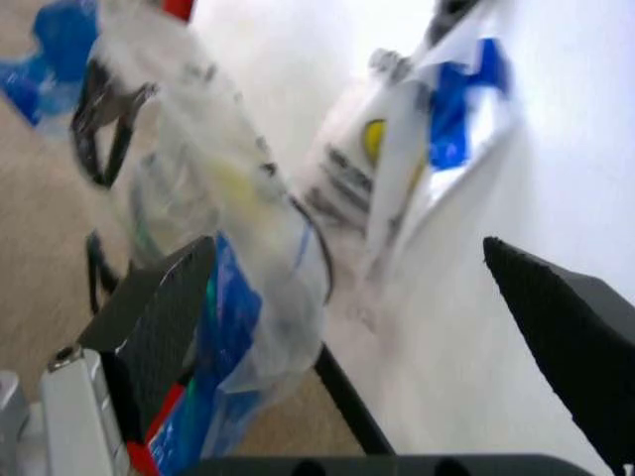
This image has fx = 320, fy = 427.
Q1. how far away is the spot at (632, 244) from the camera in this shot
(A) 74.7 cm
(B) 25.2 cm
(C) 36.2 cm
(D) 52.0 cm
A1. C

Q2. What's the distance to the spot at (304, 399) from the camera position?
(A) 60.2 cm
(B) 38.9 cm
A2. A

Q3. Which is farther out, the spot at (305, 184) or the spot at (467, 319)?
(A) the spot at (467, 319)
(B) the spot at (305, 184)
A3. B

Q4. Which is nearer to us in this shot, the spot at (266, 419) or the spot at (556, 417)?
(A) the spot at (266, 419)
(B) the spot at (556, 417)
A4. B

